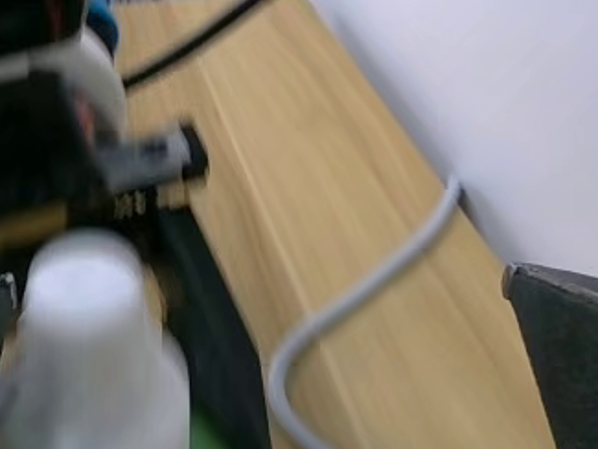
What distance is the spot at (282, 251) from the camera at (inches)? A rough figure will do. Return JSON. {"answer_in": 15}
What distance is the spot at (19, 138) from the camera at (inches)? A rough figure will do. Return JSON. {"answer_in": 5}
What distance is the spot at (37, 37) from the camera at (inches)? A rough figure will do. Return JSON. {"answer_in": 5}
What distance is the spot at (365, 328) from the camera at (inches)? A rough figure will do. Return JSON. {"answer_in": 13}
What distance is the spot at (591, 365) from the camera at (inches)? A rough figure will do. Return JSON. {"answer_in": 3}
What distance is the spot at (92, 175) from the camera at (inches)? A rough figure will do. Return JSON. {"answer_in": 5}
